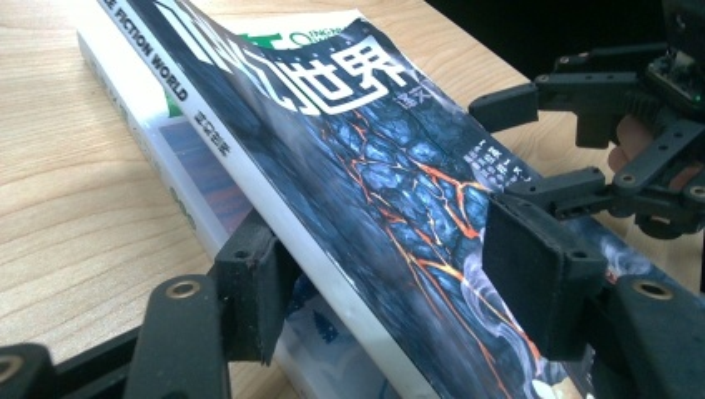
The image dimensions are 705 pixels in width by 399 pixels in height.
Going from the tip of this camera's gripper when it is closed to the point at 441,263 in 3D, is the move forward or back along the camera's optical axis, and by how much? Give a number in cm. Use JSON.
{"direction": "forward", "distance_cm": 3.5}

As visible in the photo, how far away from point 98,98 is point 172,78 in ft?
0.31

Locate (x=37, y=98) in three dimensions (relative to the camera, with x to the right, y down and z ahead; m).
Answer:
(-0.139, -0.044, 0.157)

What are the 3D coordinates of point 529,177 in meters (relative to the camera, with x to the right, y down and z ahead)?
(0.100, -0.013, 0.204)

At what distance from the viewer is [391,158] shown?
177mm

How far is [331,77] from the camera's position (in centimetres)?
20.0

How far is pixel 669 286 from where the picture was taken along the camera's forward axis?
0.209 feet

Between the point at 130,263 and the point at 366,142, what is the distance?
11.2cm

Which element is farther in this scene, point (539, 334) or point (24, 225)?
point (24, 225)

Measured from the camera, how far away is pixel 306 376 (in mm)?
112

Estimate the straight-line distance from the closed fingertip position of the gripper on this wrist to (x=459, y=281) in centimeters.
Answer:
5.3

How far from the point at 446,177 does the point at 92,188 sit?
0.15 metres

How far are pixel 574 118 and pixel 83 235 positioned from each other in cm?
38.9

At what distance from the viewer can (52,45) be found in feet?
0.58

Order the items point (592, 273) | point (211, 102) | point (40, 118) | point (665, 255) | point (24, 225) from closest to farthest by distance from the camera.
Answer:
point (592, 273) < point (211, 102) < point (24, 225) < point (40, 118) < point (665, 255)

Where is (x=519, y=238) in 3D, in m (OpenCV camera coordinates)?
(0.038, 0.009, 0.083)

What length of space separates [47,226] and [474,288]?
0.528 ft

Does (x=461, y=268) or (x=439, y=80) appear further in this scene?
(x=439, y=80)

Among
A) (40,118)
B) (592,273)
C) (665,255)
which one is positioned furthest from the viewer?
(665,255)

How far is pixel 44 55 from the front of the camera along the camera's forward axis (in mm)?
173

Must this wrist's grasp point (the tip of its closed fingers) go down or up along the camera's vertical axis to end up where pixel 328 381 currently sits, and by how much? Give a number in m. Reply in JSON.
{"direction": "down", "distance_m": 0.050}

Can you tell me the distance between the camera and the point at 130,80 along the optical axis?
15.9cm

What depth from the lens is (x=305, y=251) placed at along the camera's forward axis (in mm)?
78

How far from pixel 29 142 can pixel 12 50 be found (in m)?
0.06

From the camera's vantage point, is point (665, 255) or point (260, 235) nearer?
point (260, 235)

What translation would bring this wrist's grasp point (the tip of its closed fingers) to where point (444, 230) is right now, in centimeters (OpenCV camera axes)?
(3.1, 0.6, 4.6)

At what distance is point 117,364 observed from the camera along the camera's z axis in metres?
0.06
